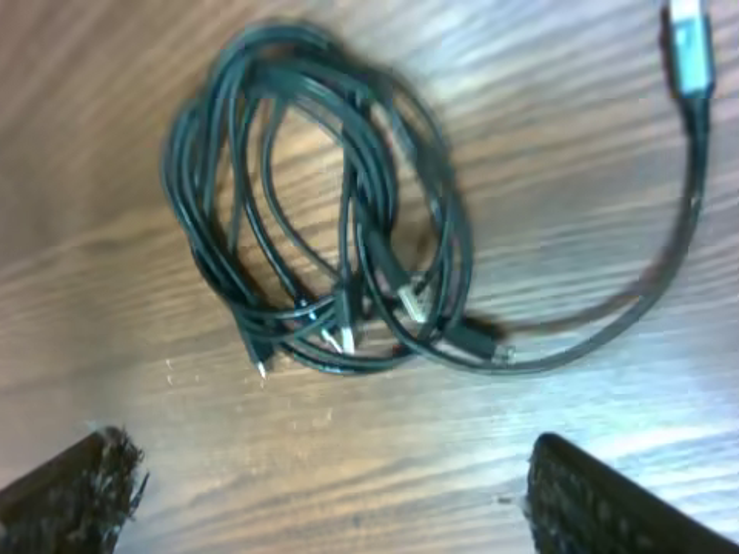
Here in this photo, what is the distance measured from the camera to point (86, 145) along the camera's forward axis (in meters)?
0.243

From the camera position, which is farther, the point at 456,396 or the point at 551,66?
the point at 456,396

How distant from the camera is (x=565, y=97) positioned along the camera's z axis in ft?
0.581

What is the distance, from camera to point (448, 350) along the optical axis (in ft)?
0.731

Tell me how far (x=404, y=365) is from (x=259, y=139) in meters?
0.121

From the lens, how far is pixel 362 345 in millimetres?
235

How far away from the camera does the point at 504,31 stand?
0.175 m

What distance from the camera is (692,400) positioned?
0.200m

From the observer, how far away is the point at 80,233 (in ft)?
0.864

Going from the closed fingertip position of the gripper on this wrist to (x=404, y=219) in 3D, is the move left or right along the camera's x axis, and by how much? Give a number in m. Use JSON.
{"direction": "right", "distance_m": 0.020}

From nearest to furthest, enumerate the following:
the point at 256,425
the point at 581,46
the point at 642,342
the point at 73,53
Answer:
1. the point at 581,46
2. the point at 642,342
3. the point at 73,53
4. the point at 256,425

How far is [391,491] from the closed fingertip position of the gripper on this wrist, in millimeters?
183

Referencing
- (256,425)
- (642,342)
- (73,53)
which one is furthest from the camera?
(256,425)

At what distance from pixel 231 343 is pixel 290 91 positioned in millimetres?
133

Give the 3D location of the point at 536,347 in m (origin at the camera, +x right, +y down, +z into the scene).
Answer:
(0.069, 0.029, 0.211)

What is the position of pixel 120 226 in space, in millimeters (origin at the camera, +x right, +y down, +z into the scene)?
(-131, -26, 254)

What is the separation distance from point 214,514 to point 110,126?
0.781ft

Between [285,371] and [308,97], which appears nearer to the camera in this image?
[308,97]

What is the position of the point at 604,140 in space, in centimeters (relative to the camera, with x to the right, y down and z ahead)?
(8.2, -4.8, 17.8)

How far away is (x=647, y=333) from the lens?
0.645 ft

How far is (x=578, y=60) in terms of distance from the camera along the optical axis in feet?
0.565

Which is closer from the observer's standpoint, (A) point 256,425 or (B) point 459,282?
(B) point 459,282

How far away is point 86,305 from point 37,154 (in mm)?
87

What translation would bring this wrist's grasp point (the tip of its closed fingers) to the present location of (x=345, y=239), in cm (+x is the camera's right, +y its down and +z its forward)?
(-0.4, -5.1, 12.1)

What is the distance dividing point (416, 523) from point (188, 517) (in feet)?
0.512

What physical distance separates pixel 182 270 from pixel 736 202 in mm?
234

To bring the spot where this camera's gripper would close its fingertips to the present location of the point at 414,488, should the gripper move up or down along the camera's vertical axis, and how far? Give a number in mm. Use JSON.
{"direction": "down", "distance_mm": 73}
